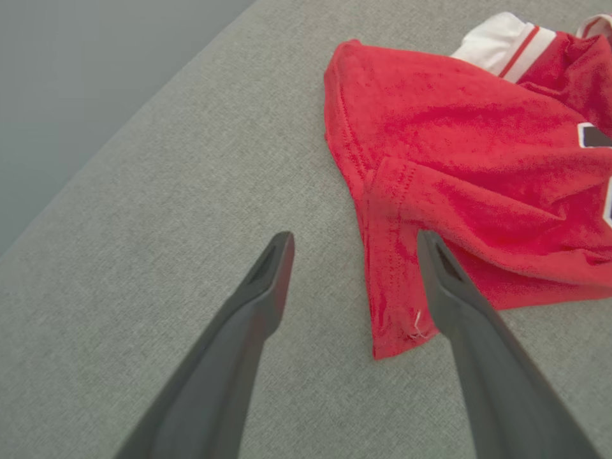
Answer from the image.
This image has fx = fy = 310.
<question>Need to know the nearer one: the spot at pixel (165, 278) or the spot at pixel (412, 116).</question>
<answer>spot at pixel (412, 116)</answer>
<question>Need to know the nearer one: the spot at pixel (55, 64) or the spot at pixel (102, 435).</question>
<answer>spot at pixel (102, 435)</answer>
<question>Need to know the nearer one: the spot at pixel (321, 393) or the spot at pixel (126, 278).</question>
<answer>spot at pixel (321, 393)</answer>
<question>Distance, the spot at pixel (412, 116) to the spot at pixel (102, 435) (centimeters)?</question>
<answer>29.0</answer>
